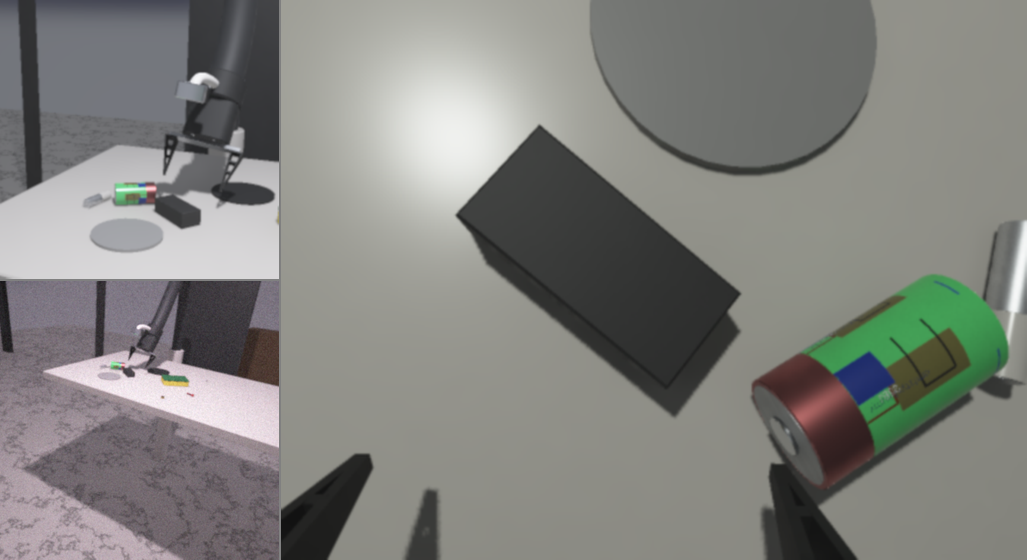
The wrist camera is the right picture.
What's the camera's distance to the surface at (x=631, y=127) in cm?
About 17.1 cm.
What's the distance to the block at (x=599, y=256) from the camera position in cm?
14.2 cm, roughly.
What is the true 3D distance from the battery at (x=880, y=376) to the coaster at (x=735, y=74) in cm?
They're about 10.0 cm apart.
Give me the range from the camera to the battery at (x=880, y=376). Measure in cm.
That's 13.9 cm.
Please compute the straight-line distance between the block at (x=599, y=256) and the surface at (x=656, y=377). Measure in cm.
About 3.4 cm apart.
